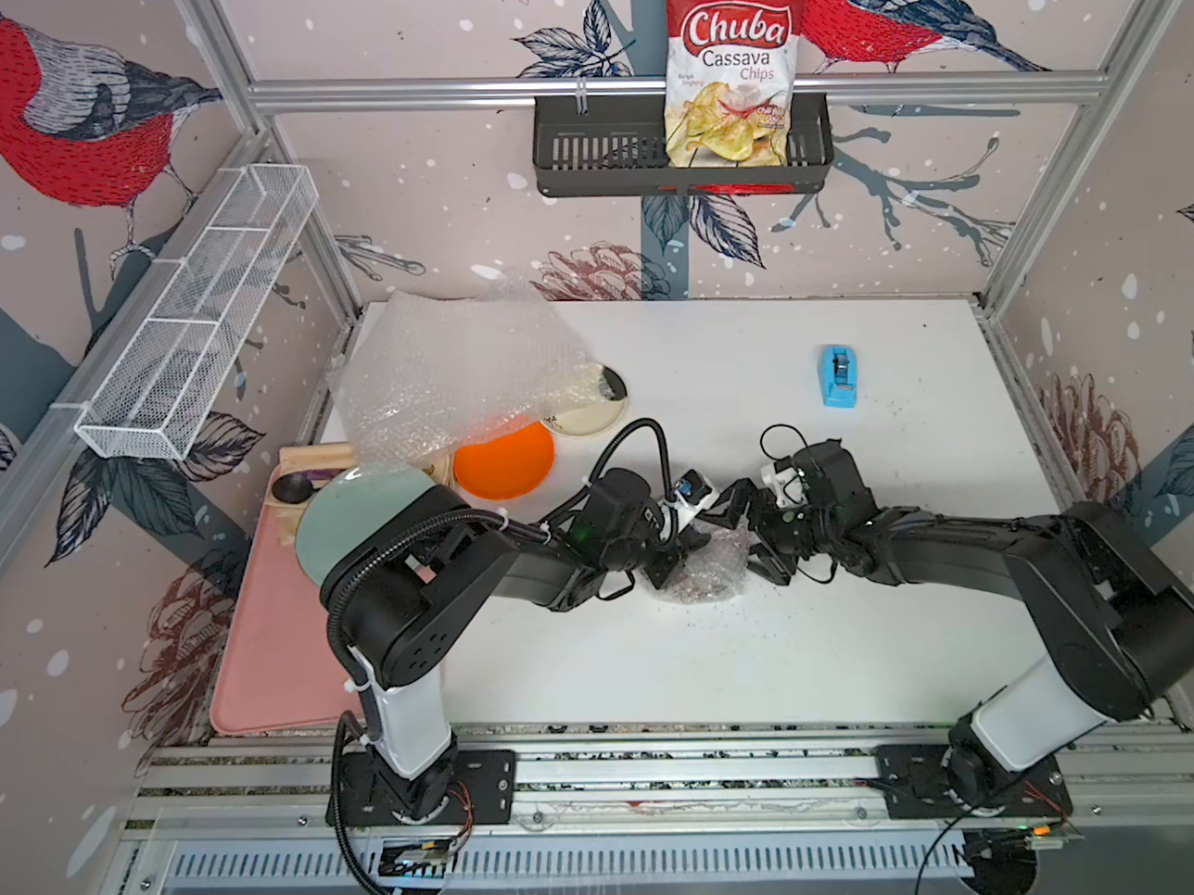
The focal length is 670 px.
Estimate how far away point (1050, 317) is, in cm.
112.4
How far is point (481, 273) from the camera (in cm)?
122.8
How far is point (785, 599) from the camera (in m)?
0.892
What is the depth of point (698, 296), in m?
1.267
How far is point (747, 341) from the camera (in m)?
1.172
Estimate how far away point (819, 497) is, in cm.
75.8
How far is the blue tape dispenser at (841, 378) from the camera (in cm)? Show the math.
True size ≈ 11.2 cm
Opposite edges: (841, 344), (841, 412)
Size in pixels = 412 - 344 = 68 px
Distance from the camera = focal length * true size / size in pixels = 670 * 11.2 / 68 = 110.4 cm
